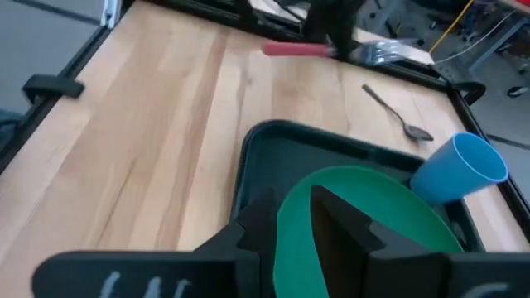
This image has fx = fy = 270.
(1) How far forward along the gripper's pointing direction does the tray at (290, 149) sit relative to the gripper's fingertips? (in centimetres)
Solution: About 26.8 cm
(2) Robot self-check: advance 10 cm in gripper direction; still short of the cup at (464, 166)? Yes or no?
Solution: Yes
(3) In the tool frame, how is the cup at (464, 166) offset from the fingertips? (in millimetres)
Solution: Right: 236 mm / down: 80 mm / forward: 207 mm
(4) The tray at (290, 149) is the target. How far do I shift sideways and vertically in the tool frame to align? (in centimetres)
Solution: Right: 2.3 cm / down: 8.0 cm
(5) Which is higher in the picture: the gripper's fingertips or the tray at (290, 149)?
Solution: The tray at (290, 149)
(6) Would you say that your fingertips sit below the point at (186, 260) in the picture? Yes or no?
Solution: No
